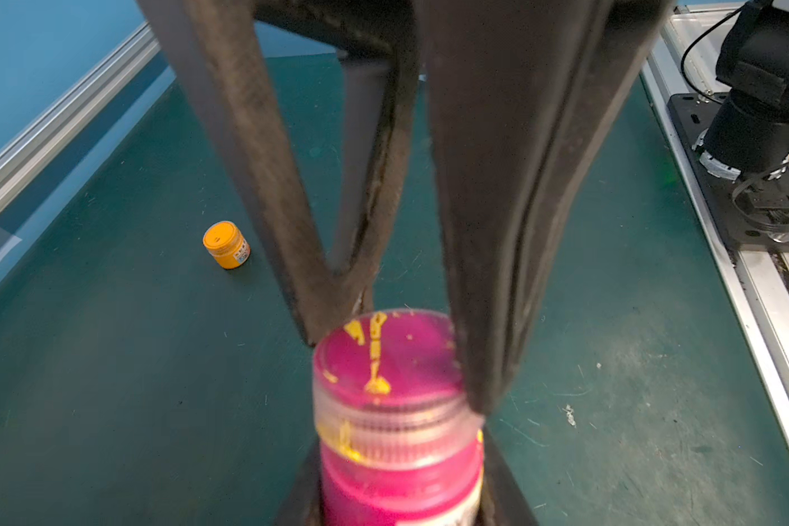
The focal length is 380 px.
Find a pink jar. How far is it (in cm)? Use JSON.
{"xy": [391, 476], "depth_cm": 6.4}
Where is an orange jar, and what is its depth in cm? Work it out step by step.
Pixel: (225, 245)
Edge pixels: (213, 225), (240, 265)
Span in pixels = √((240 − 213)² + (265 − 225)²) = 48 px
Physical span ≈ 4.4 cm
Distance from the camera = focal length × physical span ÷ span in pixels = 380 × 4.4 ÷ 48 = 34.8 cm
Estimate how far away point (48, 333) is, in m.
0.358
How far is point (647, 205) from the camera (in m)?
0.357
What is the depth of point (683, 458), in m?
0.240
